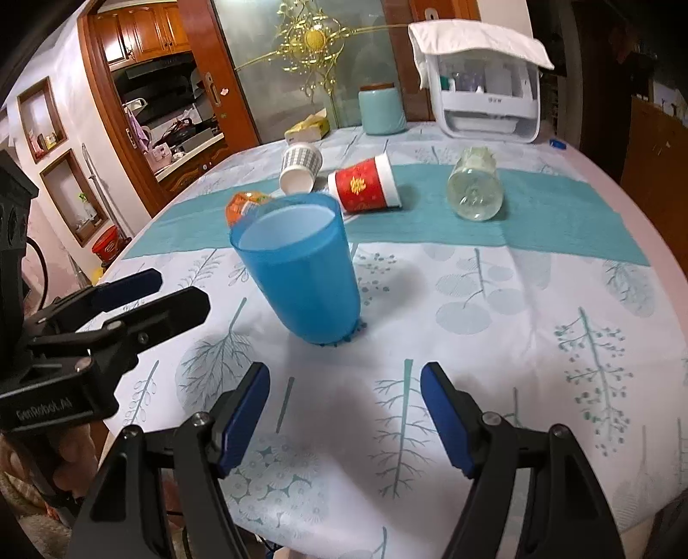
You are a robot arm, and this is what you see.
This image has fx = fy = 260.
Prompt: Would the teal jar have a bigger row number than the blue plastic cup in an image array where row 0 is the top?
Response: no

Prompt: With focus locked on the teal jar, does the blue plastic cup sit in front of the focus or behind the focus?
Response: in front of the focus

